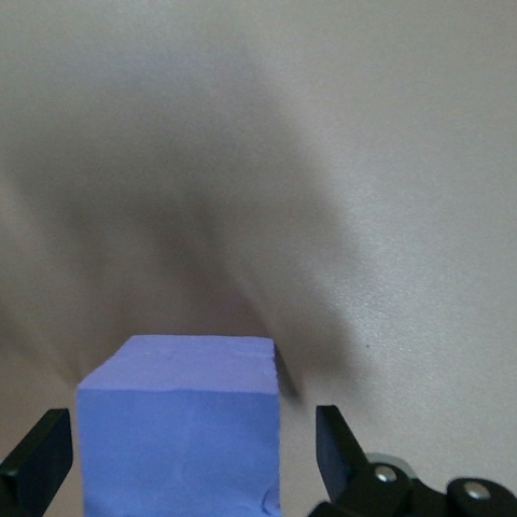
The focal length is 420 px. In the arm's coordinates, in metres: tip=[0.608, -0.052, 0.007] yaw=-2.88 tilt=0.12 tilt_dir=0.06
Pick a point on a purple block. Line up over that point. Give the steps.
Purple block: pixel (179, 425)
Going straight down, the gripper lands at: (194, 412)
Gap right in the picture ≈ 0.002 m
Gap up in the picture ≈ 0.016 m (measured parallel to the ground, though from here the point appears below the landing spot)
Picture right, in the arm's axes = (cos(yaw), sin(yaw)) = (cos(-2.88), sin(-2.88)) = (-0.966, -0.259)
Picture up, in the arm's axes = (-sin(yaw), cos(yaw)) = (0.259, -0.966)
Move = gap right × picture right + gap up × picture up = 0.002 × (-0.966, -0.259) + 0.016 × (0.259, -0.966) = (0.002, -0.016) m
Target = tip + move = (0.608, -0.052) + (0.002, -0.016) = (0.610, -0.068) m
Distance to move = √(0.002² + (-0.016)²) = 0.016 m
Already lined up (within 0.02 m)? 0.016 < 0.02, so yes
